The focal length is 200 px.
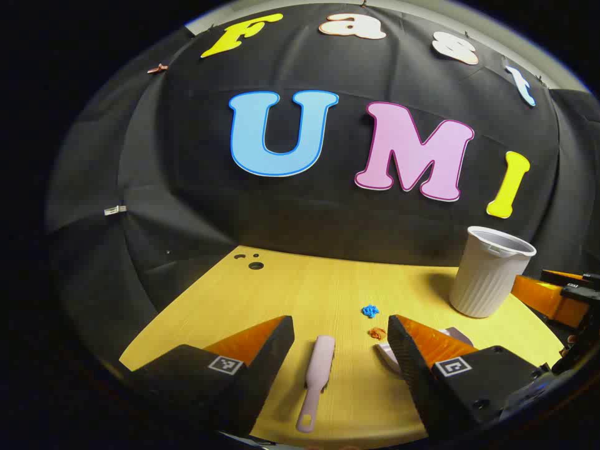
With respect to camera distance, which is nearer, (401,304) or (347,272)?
(401,304)

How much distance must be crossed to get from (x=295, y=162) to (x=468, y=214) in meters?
0.56

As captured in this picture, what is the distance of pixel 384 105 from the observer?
39.4 cm

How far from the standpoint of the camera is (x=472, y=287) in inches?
12.36

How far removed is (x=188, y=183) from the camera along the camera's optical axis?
2.046ft

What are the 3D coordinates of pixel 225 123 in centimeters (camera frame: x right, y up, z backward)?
(-24.0, 34.0, -50.1)

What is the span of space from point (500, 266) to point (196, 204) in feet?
2.98

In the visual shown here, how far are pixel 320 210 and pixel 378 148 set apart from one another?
0.851 feet

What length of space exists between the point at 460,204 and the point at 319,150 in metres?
0.46

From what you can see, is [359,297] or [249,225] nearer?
[359,297]

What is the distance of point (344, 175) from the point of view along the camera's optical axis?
20.43 inches

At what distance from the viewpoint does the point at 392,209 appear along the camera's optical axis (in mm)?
529

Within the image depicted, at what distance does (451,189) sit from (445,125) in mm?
212

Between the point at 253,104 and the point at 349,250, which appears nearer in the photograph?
the point at 253,104

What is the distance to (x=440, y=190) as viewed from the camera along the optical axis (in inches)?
17.87

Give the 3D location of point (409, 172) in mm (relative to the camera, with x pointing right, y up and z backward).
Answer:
(285, 165, -460)

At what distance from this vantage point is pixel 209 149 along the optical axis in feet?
1.80

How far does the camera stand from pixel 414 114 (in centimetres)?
38.4

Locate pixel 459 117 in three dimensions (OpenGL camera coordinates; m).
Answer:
(0.420, 0.355, -0.346)

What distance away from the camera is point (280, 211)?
0.61 m

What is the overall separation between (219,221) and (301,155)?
384 mm
